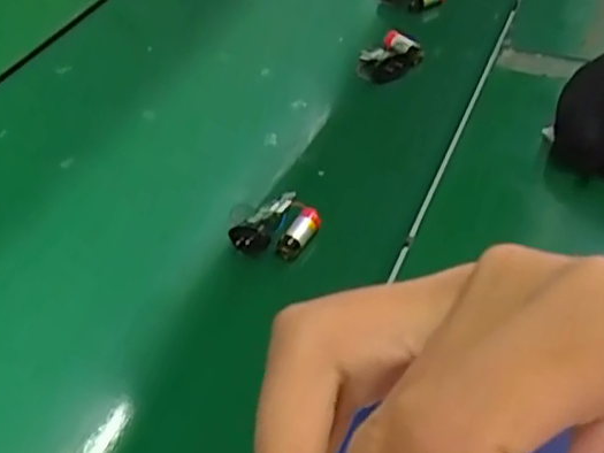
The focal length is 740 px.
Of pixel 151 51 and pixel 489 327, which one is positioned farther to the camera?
pixel 151 51

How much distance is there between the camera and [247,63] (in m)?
0.678

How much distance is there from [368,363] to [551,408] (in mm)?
45

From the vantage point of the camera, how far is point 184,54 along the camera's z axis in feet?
2.235

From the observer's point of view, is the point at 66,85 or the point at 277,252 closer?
the point at 277,252

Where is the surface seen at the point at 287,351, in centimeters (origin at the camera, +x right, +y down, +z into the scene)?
(-0.3, 2.6, 15.3)

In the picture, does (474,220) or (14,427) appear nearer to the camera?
(14,427)

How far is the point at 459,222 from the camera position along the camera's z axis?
0.619m

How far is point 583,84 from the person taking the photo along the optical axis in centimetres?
56.1

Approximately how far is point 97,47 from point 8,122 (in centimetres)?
11.2

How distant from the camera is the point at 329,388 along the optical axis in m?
0.153

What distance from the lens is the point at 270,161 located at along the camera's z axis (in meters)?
0.551

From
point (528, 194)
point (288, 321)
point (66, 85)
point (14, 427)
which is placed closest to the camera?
point (288, 321)

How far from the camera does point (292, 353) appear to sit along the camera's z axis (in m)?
0.152

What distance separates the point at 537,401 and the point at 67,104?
580 mm

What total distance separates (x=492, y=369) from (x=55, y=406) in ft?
1.228

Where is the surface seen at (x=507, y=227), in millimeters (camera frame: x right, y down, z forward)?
(165, 0, 599)

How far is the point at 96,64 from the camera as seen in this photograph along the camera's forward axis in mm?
661

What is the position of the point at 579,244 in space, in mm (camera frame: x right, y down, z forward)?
(219, 14, 590)

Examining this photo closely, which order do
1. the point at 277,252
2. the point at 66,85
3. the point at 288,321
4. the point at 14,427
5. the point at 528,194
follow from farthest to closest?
1. the point at 66,85
2. the point at 528,194
3. the point at 277,252
4. the point at 14,427
5. the point at 288,321

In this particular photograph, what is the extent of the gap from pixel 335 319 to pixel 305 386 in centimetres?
1.6

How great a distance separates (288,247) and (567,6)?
433 millimetres

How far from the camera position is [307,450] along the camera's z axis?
0.148 metres
